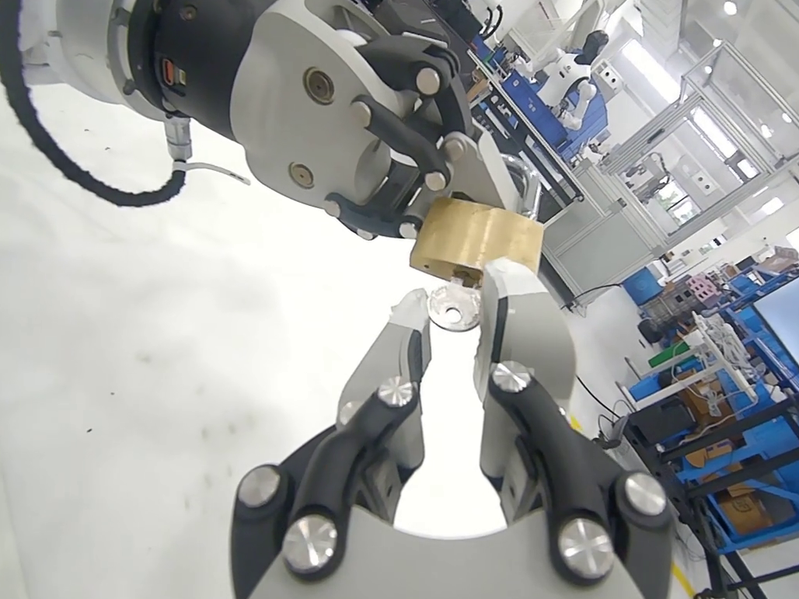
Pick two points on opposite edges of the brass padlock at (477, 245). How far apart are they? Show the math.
Actual span ≈ 5.0 cm
Edge pixels: (420, 231), (540, 261)
Apparent span = √((540 - 420)² + (261 - 231)²) = 124 px
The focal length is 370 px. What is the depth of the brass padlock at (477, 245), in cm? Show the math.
Distance from the camera = focal length × actual span / apparent span = 370 × 5.0 / 124 = 14.9 cm
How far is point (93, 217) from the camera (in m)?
0.268
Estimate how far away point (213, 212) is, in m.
0.351
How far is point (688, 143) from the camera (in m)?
2.947
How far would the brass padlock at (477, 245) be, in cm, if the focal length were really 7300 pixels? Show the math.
Distance from the camera = focal length × actual span / apparent span = 7300 × 5.0 / 124 = 294.4 cm
